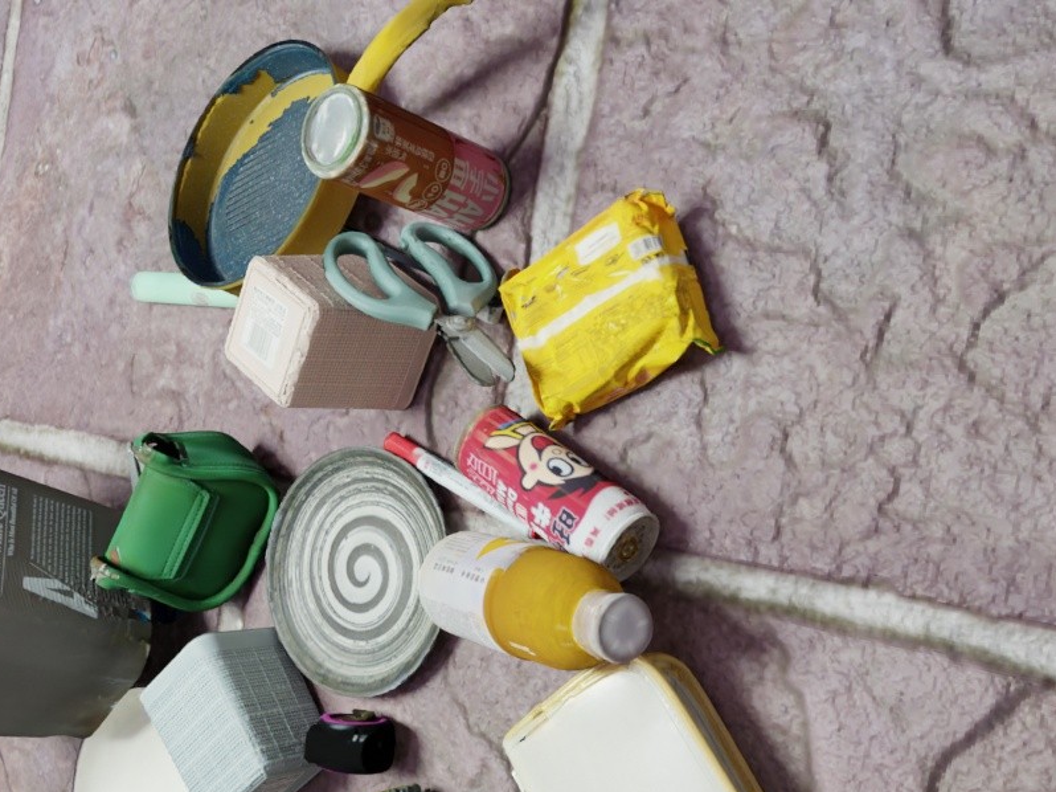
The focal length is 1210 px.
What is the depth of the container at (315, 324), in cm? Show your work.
Edge pixels: (226, 335), (436, 335)
Physical size across the view ≈ 14.4 cm
Size in pixels = 436 - 226 = 210 px
Depth = focal length × physical size / size in pixels = 1210 × 14.4 / 210 = 83.0 cm
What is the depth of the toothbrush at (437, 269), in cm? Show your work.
Edge pixels: (332, 286), (491, 264)
Physical size across the view ≈ 11.4 cm
Size in pixels = √((491 - 332)² + (286 - 264)²) = 161 px
Depth = focal length × physical size / size in pixels = 1210 × 11.4 / 161 = 85.7 cm
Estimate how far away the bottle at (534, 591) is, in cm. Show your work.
Edge pixels: (422, 564), (650, 641)
Physical size across the view ≈ 14.1 cm
Size in pixels = √((650 - 422)² + (641 - 564)²) = 241 px
Depth = focal length × physical size / size in pixels = 1210 × 14.1 / 241 = 70.8 cm
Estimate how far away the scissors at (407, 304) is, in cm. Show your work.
Edge pixels: (323, 252), (514, 370)
Physical size across the view ≈ 14.3 cm
Size in pixels = √((514 - 323)² + (370 - 252)²) = 225 px
Depth = focal length × physical size / size in pixels = 1210 × 14.3 / 225 = 76.9 cm
